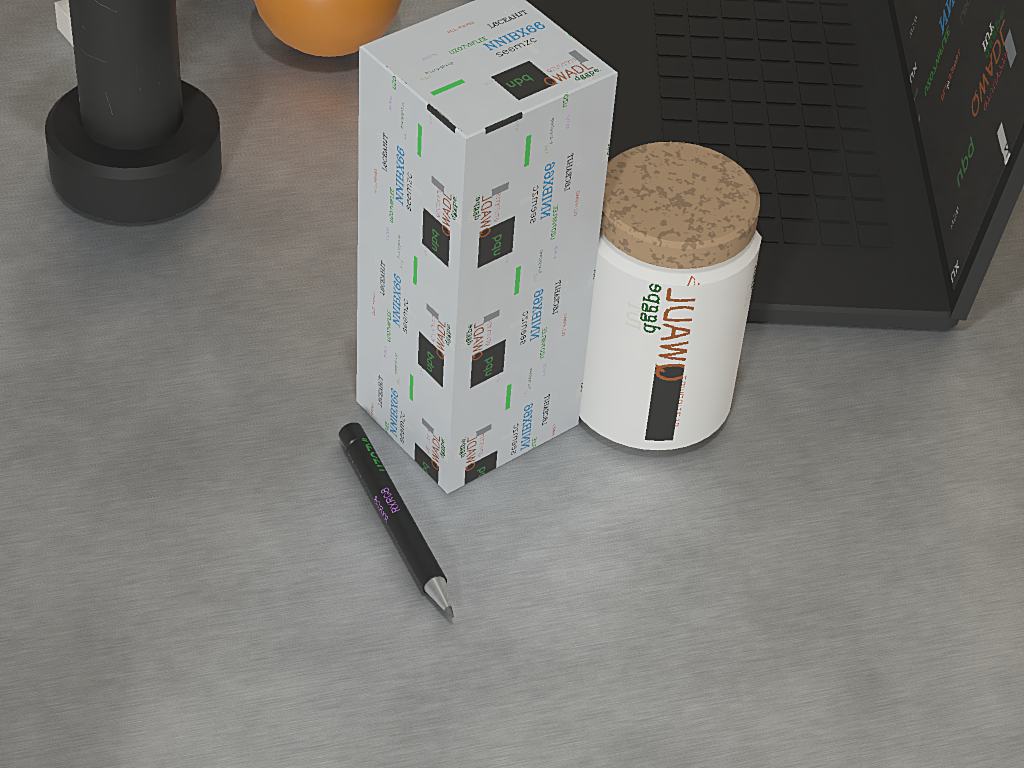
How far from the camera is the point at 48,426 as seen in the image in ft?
3.198

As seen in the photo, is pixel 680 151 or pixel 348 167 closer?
pixel 680 151

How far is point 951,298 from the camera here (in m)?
1.047

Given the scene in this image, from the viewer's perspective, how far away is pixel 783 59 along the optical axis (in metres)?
1.183

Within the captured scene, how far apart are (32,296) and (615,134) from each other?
0.312m

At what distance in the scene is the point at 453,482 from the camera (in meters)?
0.956

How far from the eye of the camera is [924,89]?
113.3 cm

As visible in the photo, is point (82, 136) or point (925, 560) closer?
point (925, 560)

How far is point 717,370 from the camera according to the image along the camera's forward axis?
95.4cm

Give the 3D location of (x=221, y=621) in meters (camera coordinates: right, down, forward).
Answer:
(-0.121, 0.099, 0.901)

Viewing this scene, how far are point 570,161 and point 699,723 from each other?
0.768ft

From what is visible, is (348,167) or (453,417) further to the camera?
(348,167)

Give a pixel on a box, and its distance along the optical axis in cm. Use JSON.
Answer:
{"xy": [478, 232], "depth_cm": 85.7}

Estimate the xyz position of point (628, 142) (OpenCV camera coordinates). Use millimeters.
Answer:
(61, -126, 1125)

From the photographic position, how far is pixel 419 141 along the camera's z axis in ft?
2.777

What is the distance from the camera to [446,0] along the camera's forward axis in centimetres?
122.6

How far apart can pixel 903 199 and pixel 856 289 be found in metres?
0.077

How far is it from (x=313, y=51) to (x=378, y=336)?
267mm
